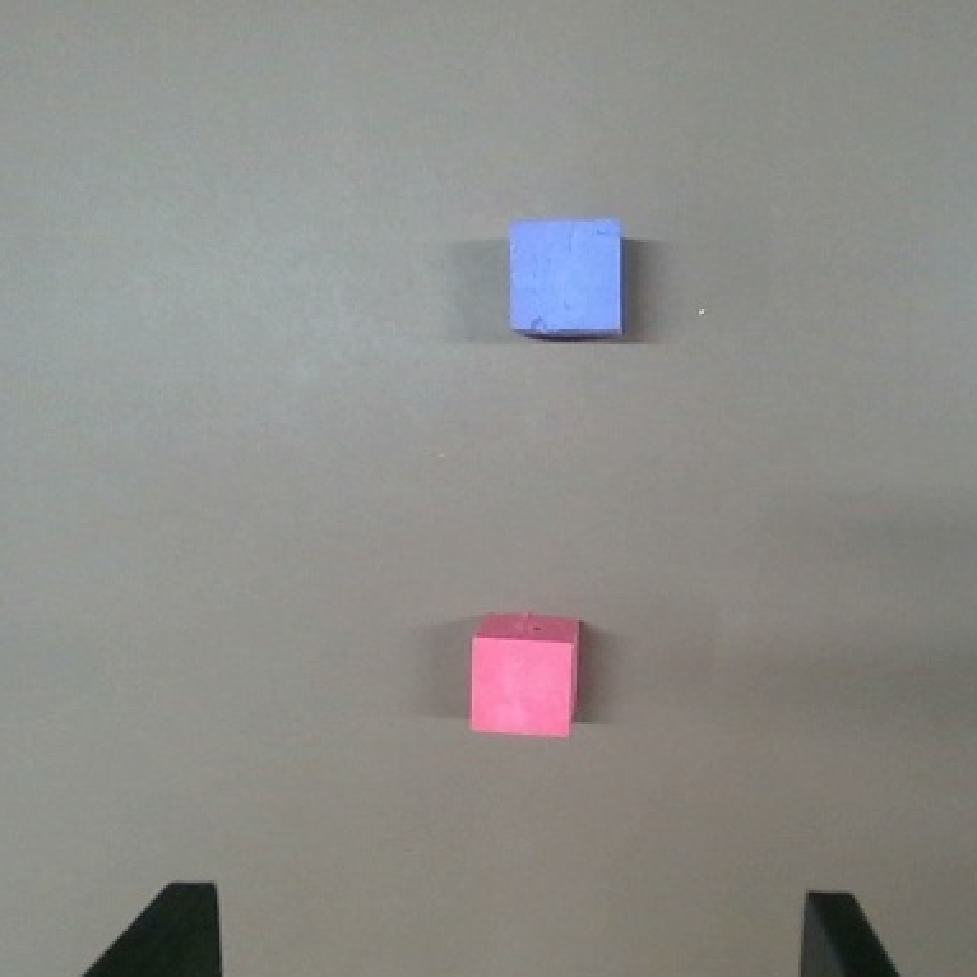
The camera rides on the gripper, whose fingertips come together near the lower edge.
Measured from the fingertips, the block at <562, 258> is 0.445 meters away.
